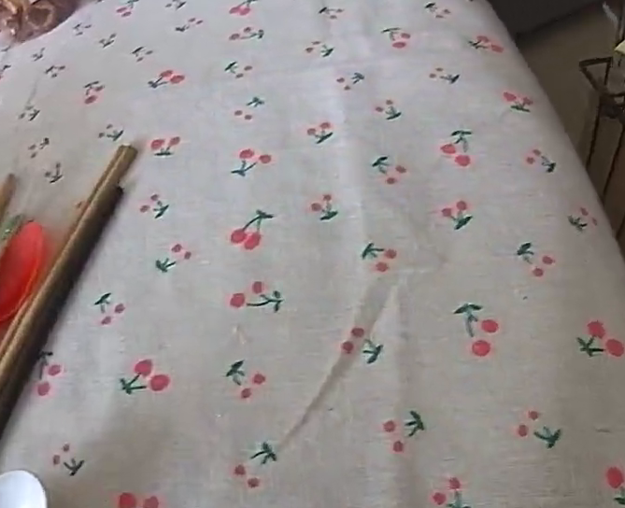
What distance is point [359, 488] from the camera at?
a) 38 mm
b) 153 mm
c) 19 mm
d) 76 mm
b)
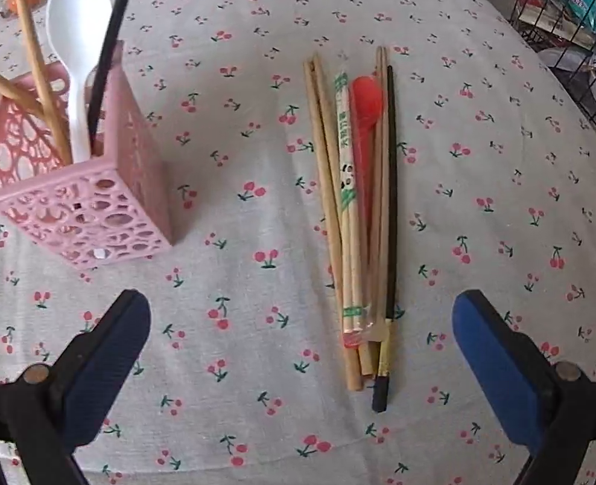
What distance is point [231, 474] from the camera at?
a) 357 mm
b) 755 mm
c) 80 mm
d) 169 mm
d)
